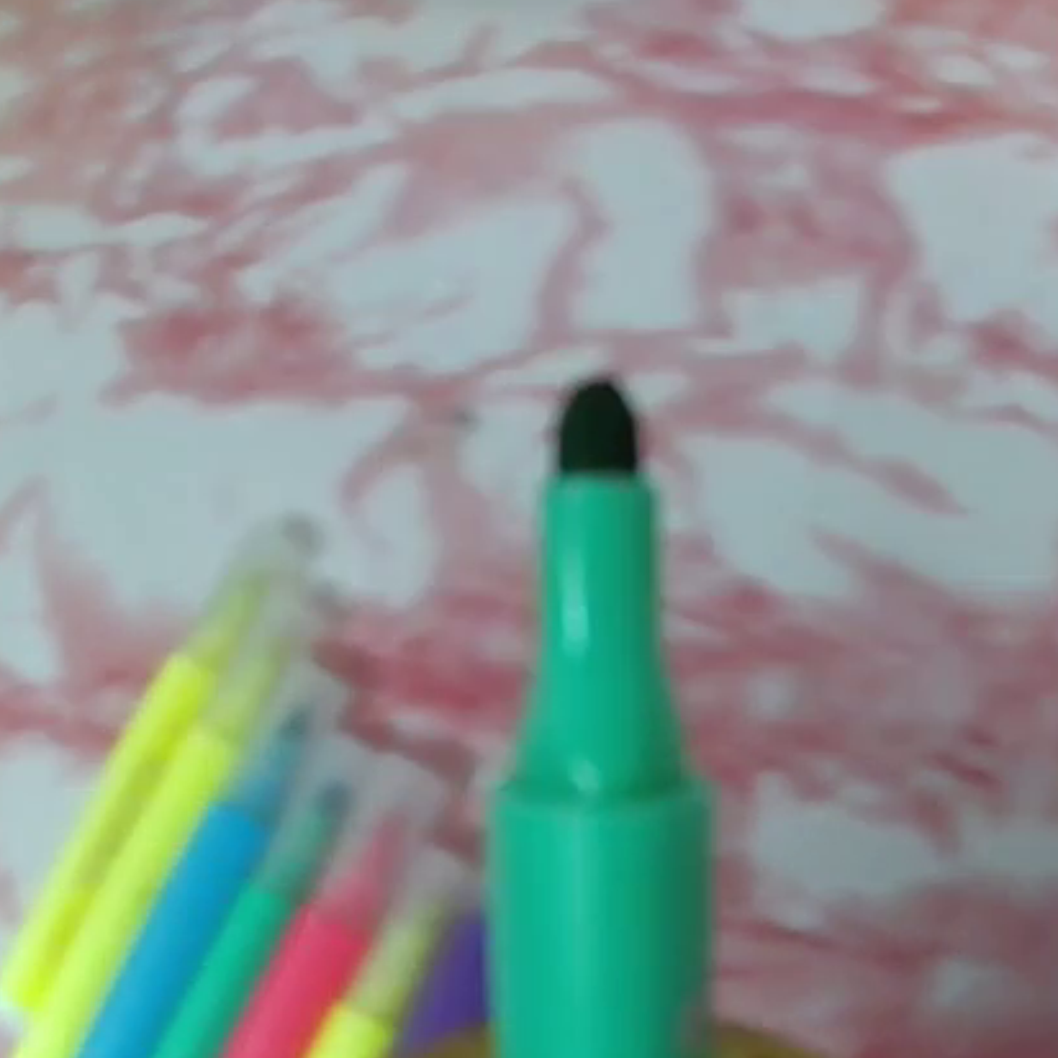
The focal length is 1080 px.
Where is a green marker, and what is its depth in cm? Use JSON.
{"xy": [599, 835], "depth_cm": 6.3}
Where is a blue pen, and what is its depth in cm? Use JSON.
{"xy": [191, 907], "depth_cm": 19.7}
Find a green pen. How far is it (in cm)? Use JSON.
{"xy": [283, 879], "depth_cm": 19.8}
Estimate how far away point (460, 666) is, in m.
0.22
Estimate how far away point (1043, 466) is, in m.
0.22
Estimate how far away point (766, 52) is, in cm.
29.1
